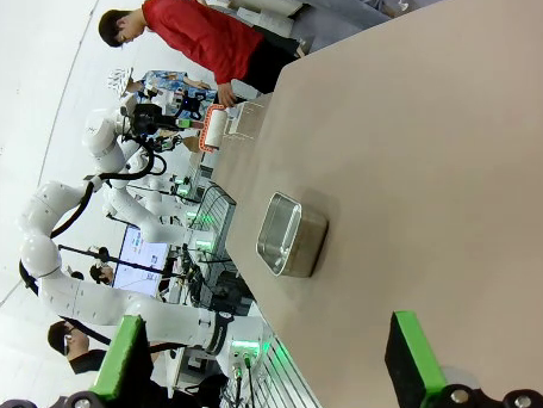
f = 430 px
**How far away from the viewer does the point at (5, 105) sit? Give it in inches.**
158.7 in

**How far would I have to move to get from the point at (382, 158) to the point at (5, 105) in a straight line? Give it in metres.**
4.728 m

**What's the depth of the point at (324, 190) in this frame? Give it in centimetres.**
75.9 cm

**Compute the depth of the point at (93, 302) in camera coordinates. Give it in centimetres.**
104.7 cm

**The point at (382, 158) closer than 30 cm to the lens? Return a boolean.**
False

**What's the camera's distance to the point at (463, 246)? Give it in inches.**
15.8 in

